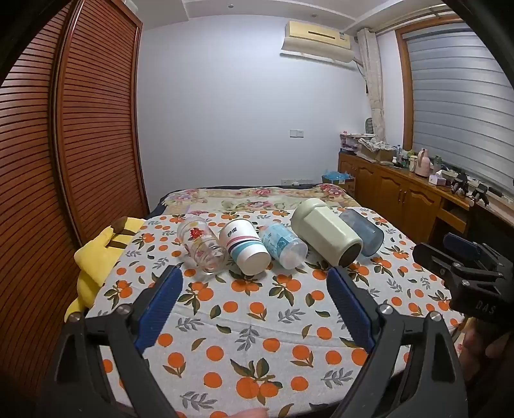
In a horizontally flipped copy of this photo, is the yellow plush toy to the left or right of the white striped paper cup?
right
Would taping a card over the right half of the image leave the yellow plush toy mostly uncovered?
yes
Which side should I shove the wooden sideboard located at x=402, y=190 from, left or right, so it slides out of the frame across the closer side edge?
left
